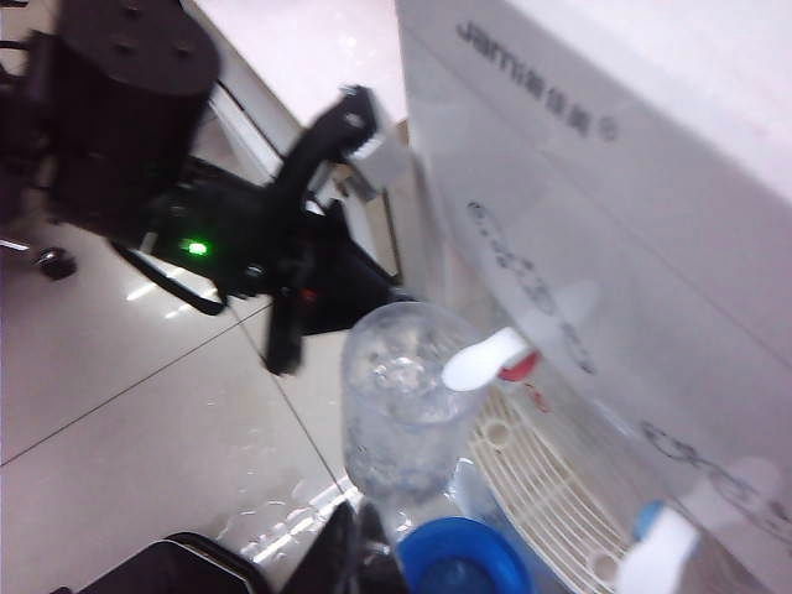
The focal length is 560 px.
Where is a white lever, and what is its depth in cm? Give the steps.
Position in the image: (490, 357)
Endpoints: (474, 344), (495, 376)
Apparent size = sqrt((495 - 474)**2 + (376 - 344)**2) = 38 px
Actual size ~ 1.8 cm
Depth = focal length * actual size / apparent size = 560 * 1.8 / 38 = 26.5 cm
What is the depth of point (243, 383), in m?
1.149
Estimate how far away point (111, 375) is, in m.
1.186
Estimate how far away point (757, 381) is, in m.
0.147
